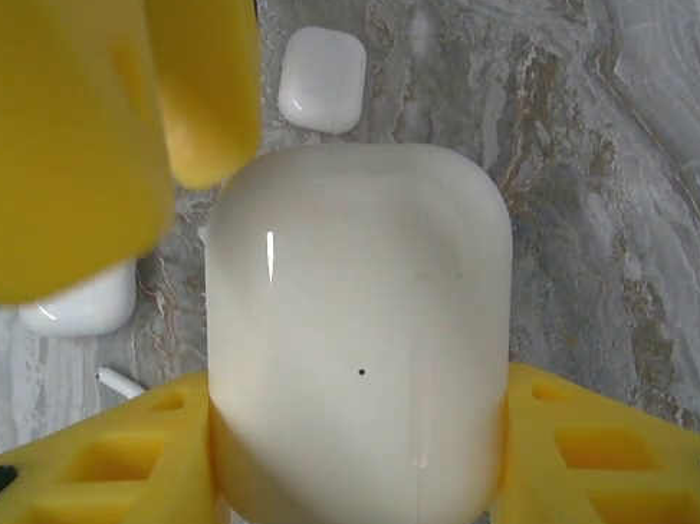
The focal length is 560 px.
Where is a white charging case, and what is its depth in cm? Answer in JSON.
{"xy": [358, 257], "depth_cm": 7.4}
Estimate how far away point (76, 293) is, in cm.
22.8
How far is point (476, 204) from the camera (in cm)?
7.8
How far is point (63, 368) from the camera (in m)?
0.23
